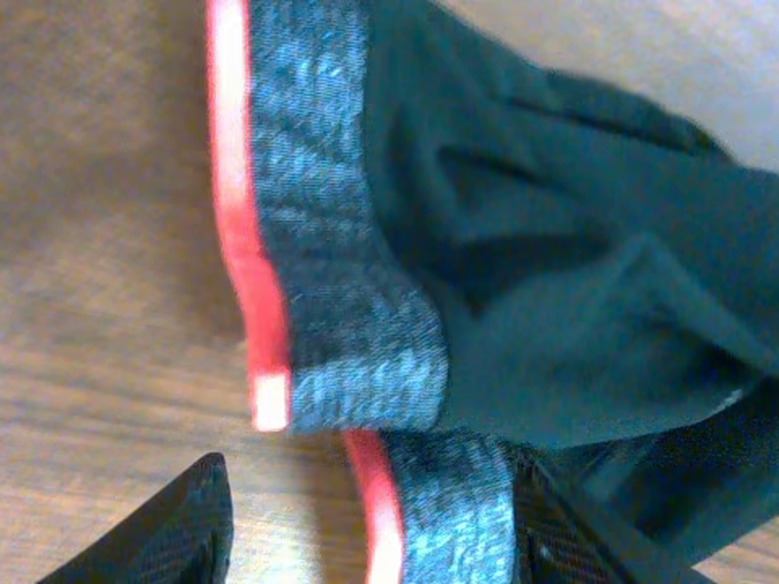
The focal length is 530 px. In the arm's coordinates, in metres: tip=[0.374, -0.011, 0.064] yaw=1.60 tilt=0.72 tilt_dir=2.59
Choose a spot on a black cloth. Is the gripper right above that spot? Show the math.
Black cloth: at (693, 399)
Where the gripper would land: (265, 428)
Error right in the image ≈ 0.209 m
Error up in the image ≈ 0.005 m
Image right, in the arm's axes = (cos(yaw), sin(yaw)) = (cos(1.60), sin(1.60)) = (-0.029, 1.000)
Image up, in the arm's axes = (-sin(yaw), cos(yaw)) = (-1.000, -0.029)
Move = error right * image right + error up * image up = 0.209 * (-0.029, 1.000) + 0.005 * (-1.000, -0.029) = (-0.011, 0.209) m
New position = tip + move = (0.374, -0.011) + (-0.011, 0.209) = (0.363, 0.198) m
Length of the move = sqrt((-0.011)^2 + 0.209^2) = 0.209 m
Lined up (within 0.02 m)? 0.209 >= 0.02, so no
